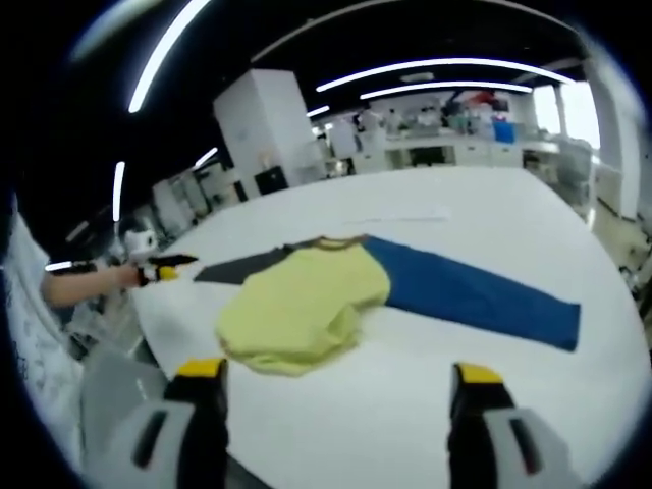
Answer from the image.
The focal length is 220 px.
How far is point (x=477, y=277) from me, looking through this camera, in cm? Approx. 28.5 cm.
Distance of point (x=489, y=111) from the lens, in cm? Approx. 358.0 cm.
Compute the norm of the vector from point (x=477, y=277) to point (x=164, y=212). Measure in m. Approx. 6.416 m.
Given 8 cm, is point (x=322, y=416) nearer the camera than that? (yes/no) No.
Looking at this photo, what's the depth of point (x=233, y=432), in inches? Approx. 7.1 in.
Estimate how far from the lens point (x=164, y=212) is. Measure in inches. Approx. 169.1 in.
